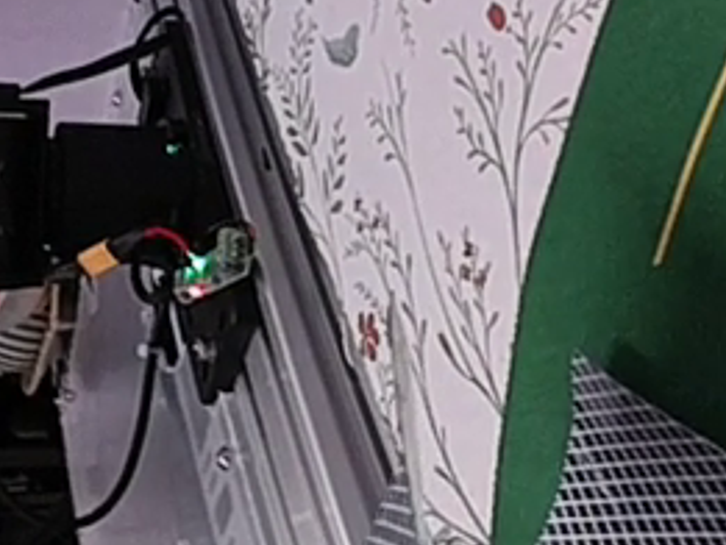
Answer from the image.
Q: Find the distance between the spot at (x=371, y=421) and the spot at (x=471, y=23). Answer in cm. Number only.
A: 12.1
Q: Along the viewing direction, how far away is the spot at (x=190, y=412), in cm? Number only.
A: 44.6
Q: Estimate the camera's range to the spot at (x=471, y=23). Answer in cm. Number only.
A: 22.4
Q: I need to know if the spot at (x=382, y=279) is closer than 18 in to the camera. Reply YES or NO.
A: YES.
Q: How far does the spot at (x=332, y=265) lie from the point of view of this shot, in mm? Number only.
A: 301
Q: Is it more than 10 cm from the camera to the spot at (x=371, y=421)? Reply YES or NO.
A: YES.
